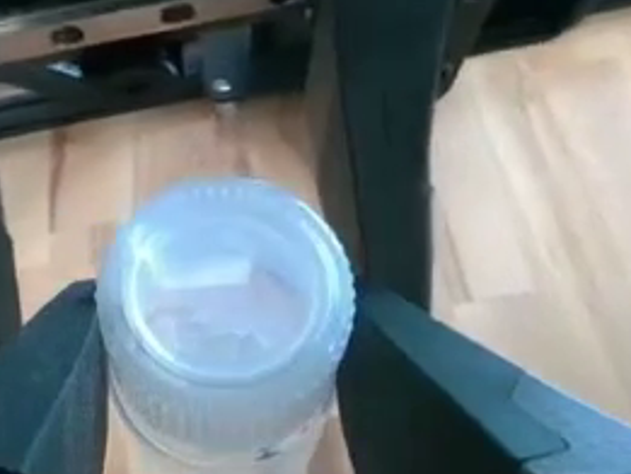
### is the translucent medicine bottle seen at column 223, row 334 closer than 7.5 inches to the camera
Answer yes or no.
yes

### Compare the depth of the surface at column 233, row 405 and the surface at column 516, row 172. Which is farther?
the surface at column 516, row 172

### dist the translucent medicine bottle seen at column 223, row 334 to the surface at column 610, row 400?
about 13.7 inches

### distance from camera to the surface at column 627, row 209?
about 17.9 inches

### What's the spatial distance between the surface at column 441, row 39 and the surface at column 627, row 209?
about 13.8 inches

